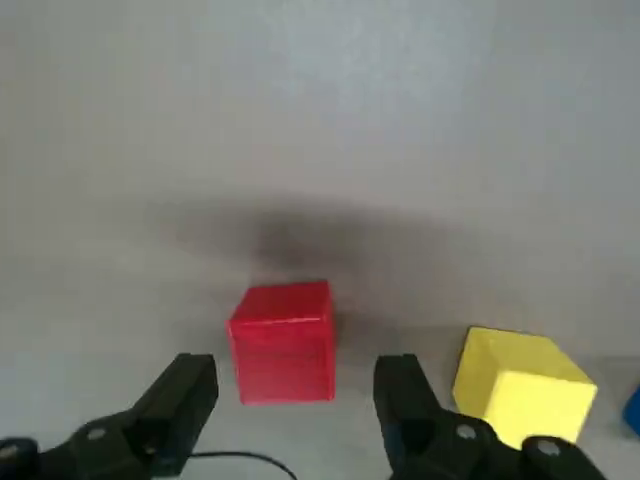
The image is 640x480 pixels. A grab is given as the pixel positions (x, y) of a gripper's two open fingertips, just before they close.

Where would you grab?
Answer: [[226, 337], [350, 330]]

